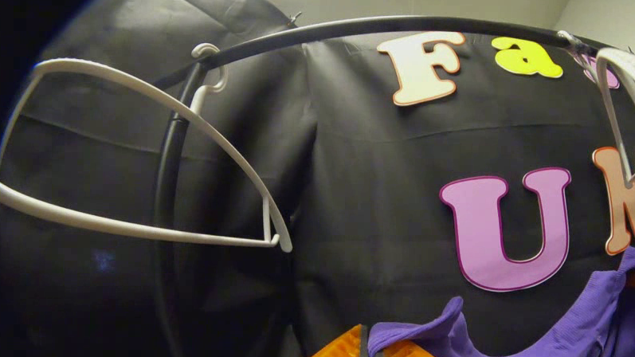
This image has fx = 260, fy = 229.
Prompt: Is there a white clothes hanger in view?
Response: Yes, there is.

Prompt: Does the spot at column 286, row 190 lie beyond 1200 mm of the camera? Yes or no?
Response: No.

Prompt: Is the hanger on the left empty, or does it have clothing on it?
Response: The hanger on the left is empty.

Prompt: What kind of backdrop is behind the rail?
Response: A black sheet or curtain

